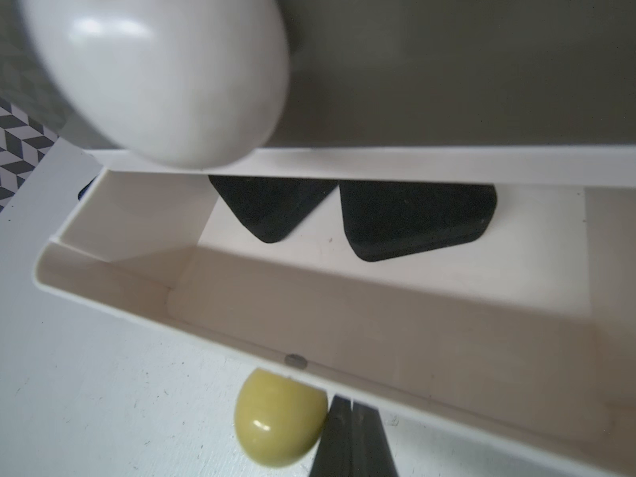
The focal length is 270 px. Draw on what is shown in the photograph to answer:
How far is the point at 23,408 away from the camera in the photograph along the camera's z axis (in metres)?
0.26

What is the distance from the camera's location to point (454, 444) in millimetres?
143

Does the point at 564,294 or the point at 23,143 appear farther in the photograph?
the point at 23,143

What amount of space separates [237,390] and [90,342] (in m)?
0.17

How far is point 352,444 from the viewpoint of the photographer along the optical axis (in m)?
0.06

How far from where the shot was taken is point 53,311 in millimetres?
298

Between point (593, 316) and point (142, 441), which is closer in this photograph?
point (593, 316)

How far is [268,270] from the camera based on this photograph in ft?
0.49

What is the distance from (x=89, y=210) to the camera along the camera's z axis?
0.11 m

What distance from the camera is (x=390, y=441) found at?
15.3 centimetres

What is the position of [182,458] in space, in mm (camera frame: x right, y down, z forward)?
(-97, 147, 192)

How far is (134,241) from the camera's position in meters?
0.13

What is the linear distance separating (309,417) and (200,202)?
0.420ft

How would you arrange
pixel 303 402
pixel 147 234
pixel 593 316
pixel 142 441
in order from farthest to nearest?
pixel 142 441, pixel 147 234, pixel 593 316, pixel 303 402

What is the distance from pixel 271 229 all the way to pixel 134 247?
0.210 feet

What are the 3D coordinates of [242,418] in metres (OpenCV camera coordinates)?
(-0.022, 0.049, 0.077)

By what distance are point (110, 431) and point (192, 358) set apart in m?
0.08
